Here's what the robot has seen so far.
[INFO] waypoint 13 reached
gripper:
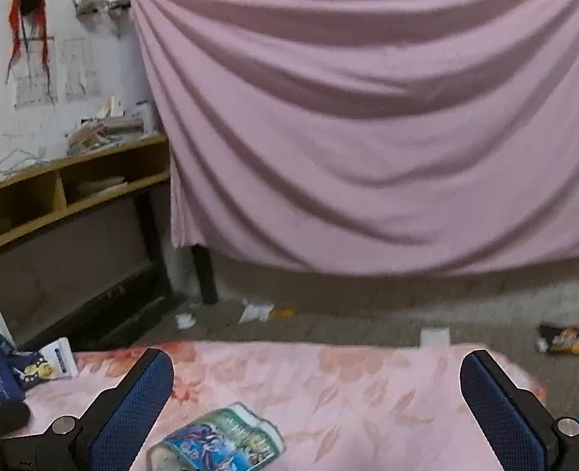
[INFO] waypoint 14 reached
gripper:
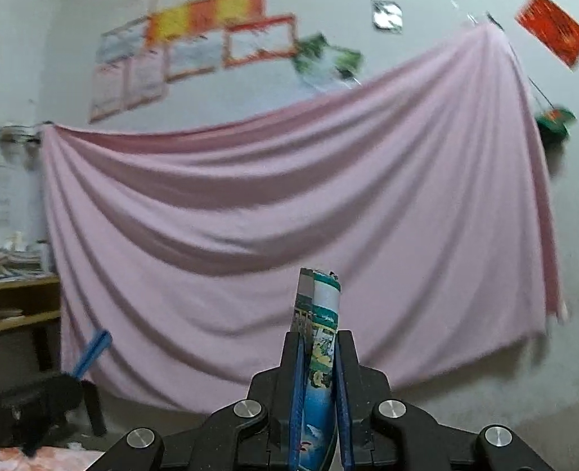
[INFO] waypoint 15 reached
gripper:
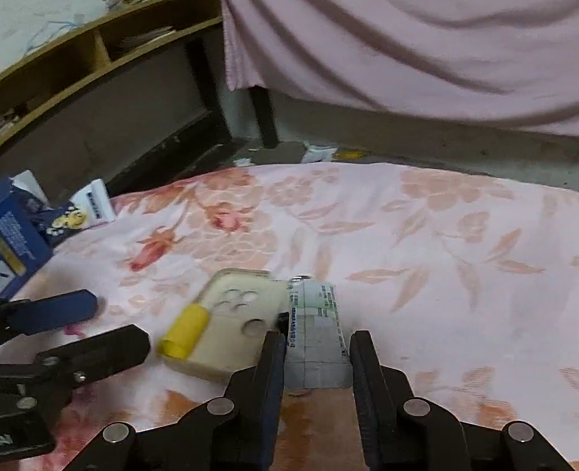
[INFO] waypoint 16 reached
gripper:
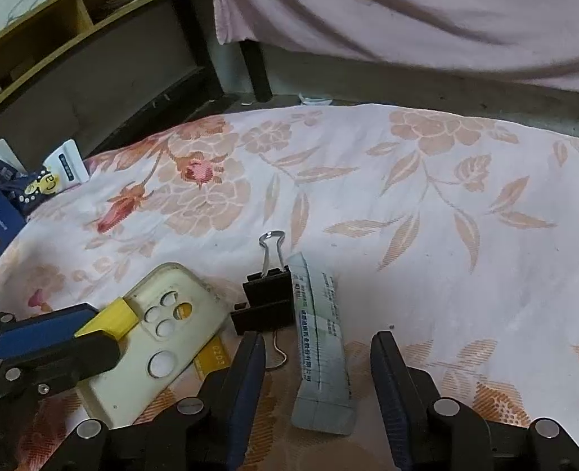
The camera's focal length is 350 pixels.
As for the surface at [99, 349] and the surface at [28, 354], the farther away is the surface at [99, 349].
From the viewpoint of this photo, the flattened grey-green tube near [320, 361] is 11 centimeters away.
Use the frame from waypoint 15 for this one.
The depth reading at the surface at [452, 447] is 6 centimeters.
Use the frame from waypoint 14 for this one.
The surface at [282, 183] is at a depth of 105 centimeters.
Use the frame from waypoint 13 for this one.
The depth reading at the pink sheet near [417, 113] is 83 centimeters.
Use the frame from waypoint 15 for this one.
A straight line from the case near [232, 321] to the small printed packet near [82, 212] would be 20 centimeters long.
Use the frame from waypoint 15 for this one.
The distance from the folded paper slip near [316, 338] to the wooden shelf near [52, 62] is 107 centimeters.
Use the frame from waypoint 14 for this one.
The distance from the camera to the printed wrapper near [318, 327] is 11 centimeters.
